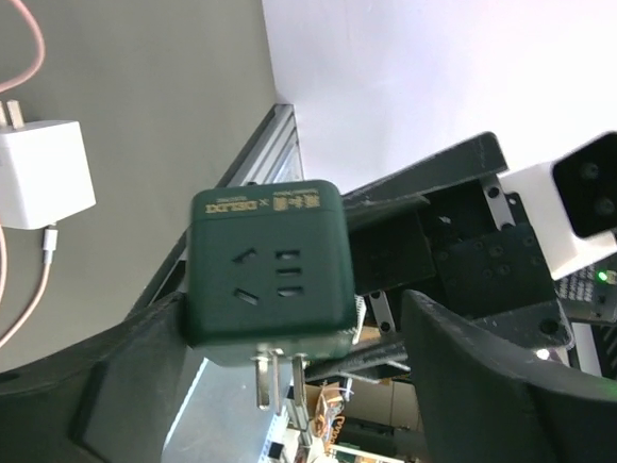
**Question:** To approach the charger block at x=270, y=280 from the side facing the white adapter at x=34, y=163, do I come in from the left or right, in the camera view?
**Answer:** Left.

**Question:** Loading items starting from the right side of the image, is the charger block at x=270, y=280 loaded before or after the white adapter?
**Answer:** Before.

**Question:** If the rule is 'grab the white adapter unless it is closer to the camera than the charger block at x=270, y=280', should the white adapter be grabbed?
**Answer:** Yes.

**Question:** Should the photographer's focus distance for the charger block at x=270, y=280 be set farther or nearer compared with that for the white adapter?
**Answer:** Nearer.

